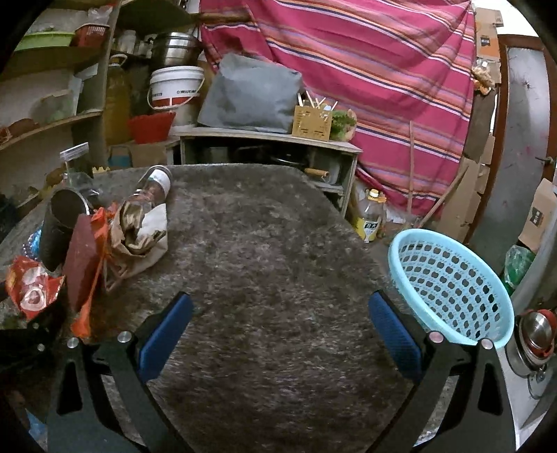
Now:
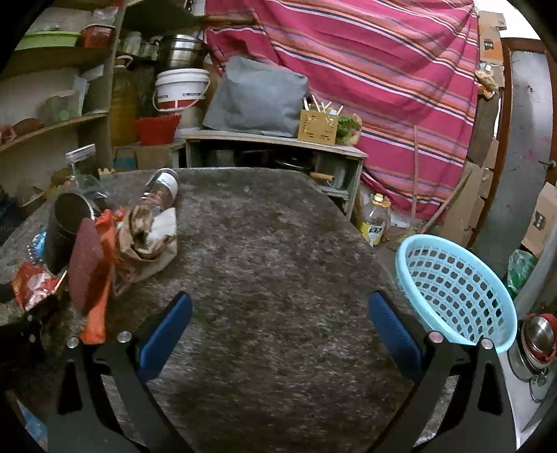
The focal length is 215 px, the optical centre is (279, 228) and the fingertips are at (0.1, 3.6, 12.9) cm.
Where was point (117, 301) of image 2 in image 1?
[108, 297]
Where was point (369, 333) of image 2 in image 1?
[359, 328]
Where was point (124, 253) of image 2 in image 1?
[115, 249]
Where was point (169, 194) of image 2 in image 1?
[161, 191]
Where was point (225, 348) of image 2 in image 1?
[212, 343]
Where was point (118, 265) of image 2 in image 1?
[109, 260]
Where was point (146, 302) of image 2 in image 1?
[137, 297]
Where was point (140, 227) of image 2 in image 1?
[130, 223]
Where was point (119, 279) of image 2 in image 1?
[110, 275]
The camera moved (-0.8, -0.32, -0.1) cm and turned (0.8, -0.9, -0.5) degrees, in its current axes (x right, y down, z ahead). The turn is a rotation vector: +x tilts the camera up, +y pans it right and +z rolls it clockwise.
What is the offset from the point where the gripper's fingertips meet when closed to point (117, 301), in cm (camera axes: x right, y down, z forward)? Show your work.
In image 1: (108, 297)
Lens distortion: too large to triangulate
Depth ≈ 15.6 cm
Right of the camera ≈ -15.8 cm
Down from the camera ≈ 7.1 cm
From the fingertips = (right, down, depth) - fingertips = (-15.8, 7.1, 15.6) - (0.1, 3.6, 12.9) = (-15.9, 3.5, 2.7) cm
Is that point where the fingertips would close? no
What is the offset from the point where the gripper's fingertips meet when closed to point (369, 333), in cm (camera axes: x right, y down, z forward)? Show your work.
In image 1: (359, 328)
Lens distortion: too large to triangulate
Depth ≈ 16.0 cm
Right of the camera ≈ 7.8 cm
Down from the camera ≈ 9.1 cm
From the fingertips = (right, down, depth) - fingertips = (7.8, 9.1, 16.0) - (0.1, 3.6, 12.9) = (7.7, 5.5, 3.1) cm
Is that point where the fingertips would close? no
